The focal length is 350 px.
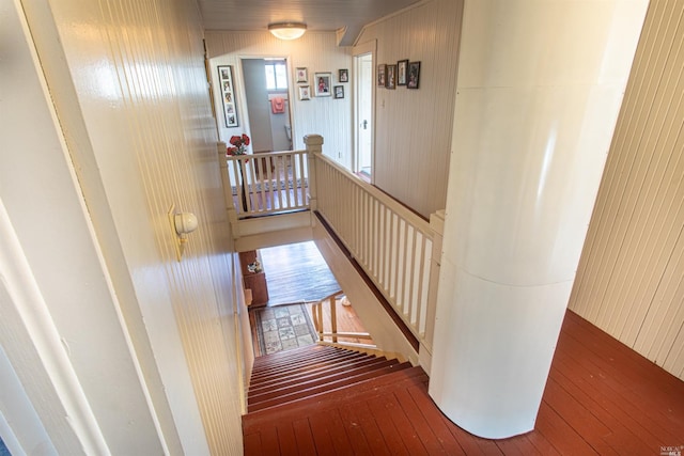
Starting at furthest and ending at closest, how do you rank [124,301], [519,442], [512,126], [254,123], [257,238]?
[254,123]
[257,238]
[519,442]
[512,126]
[124,301]

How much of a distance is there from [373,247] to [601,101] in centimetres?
180

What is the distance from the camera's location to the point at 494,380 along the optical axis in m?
1.43

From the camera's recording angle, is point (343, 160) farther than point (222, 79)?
Yes

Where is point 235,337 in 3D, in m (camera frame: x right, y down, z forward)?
(-0.76, 0.79, 2.53)

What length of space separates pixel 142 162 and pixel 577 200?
1.22 metres

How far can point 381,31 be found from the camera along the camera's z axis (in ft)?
14.7

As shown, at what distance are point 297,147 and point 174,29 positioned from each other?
170 inches

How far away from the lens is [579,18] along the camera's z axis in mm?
923

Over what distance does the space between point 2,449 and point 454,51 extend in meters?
3.52

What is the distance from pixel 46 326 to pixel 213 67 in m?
5.42

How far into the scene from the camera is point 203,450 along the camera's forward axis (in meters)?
0.76

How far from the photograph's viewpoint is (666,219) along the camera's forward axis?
1684 mm

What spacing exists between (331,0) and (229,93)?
7.96 ft

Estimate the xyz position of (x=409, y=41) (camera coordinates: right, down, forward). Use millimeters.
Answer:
(743, -2047, 3842)

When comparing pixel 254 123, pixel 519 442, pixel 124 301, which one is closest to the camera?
pixel 124 301

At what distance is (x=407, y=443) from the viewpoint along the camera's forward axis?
4.96 feet

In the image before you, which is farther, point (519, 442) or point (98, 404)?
point (519, 442)

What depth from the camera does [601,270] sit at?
205cm

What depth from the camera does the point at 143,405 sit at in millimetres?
493

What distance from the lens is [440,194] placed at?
3.58 m

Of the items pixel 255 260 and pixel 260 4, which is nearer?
pixel 260 4

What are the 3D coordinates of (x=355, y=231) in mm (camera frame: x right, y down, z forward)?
(115, 28, 3018)
